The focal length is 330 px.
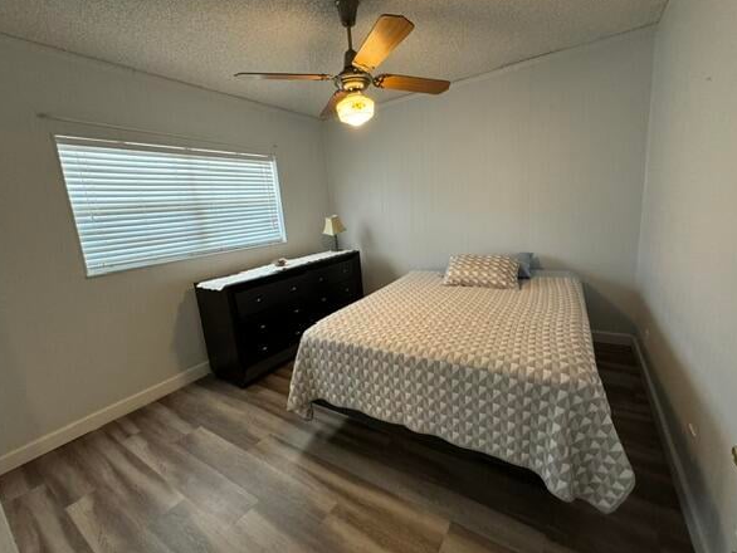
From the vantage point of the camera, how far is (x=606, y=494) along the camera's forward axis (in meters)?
1.25

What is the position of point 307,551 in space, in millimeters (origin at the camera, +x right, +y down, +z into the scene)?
(-248, 1115, 1347)

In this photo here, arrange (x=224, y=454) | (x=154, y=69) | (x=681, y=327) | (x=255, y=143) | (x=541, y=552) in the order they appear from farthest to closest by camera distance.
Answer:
(x=255, y=143), (x=154, y=69), (x=224, y=454), (x=681, y=327), (x=541, y=552)

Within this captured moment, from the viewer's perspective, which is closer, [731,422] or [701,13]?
[731,422]

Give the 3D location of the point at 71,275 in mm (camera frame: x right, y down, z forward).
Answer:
(-1905, -7, 2097)

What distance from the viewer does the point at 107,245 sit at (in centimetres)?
226

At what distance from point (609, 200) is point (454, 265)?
131 cm

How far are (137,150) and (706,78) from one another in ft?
10.8

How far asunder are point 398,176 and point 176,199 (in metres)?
2.13

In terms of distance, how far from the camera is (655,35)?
2279 millimetres

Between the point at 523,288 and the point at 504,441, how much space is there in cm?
143

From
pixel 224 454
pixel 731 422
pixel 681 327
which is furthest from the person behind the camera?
pixel 224 454

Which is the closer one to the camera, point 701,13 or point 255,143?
point 701,13

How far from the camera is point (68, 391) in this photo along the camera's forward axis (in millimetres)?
2113

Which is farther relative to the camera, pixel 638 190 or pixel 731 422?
pixel 638 190

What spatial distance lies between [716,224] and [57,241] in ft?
11.0

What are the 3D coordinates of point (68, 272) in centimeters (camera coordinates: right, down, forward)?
(-191, -3, 209)

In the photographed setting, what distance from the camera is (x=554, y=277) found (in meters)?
2.71

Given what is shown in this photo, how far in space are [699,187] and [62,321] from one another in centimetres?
351

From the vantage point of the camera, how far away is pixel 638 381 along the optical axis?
2.25 meters

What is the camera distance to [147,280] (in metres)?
2.47

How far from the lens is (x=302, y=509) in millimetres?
1529

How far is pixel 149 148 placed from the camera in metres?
2.44
